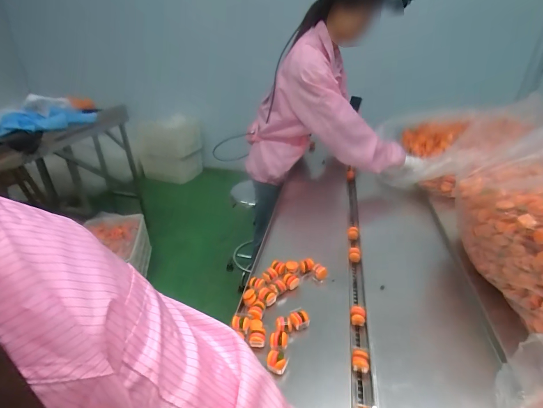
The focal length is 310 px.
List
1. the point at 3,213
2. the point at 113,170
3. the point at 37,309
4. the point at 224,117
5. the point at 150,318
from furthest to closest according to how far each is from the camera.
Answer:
the point at 113,170
the point at 224,117
the point at 150,318
the point at 3,213
the point at 37,309

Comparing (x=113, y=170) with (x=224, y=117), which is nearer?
(x=224, y=117)

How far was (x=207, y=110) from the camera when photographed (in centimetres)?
141.9

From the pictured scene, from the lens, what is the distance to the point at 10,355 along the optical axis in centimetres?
17.1

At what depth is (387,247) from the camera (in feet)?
4.12

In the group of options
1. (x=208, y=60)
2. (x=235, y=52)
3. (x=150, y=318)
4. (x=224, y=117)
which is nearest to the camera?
(x=150, y=318)

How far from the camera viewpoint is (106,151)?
2154 millimetres

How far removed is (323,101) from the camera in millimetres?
1011

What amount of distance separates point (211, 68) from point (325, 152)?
1.866 feet

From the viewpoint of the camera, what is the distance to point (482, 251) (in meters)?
0.65

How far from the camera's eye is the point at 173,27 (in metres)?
1.15

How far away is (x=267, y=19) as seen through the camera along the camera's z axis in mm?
576

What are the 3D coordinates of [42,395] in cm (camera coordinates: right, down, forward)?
(-12.8, 10.6, 17.2)

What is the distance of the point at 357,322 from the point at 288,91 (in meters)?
0.88

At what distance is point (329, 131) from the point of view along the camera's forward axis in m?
1.07

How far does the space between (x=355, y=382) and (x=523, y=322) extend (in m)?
0.36

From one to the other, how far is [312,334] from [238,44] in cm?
75.8

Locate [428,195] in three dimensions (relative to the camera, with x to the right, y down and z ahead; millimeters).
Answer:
(520, -27, 1023)

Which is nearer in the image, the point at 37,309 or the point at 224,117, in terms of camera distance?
the point at 37,309

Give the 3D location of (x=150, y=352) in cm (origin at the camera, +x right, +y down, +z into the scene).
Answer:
(-8.7, 10.7, 22.3)

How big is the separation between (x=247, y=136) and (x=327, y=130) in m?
0.41

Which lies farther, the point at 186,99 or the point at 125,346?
the point at 186,99

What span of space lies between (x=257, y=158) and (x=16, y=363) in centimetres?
121.3
